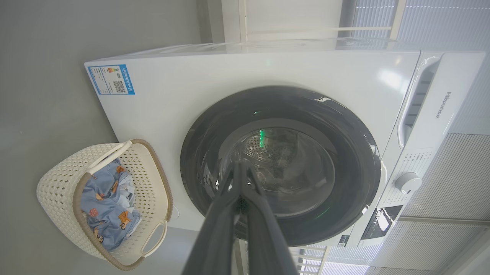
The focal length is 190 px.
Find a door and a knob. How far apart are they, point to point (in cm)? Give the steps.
Door: pixel (345, 153), depth ≈ 38.5 cm
Knob: pixel (408, 182), depth ≈ 40.8 cm
Offset across the image ≈ 17.4 cm
Depth offset = 40.8 − 38.5 = 2.3 cm
Distance = √(offset across the image² + depth offset²) = √(17.4² + 2.3²) = 17.6 cm
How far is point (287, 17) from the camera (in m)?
0.94
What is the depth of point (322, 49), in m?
0.33
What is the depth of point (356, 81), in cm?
32.3
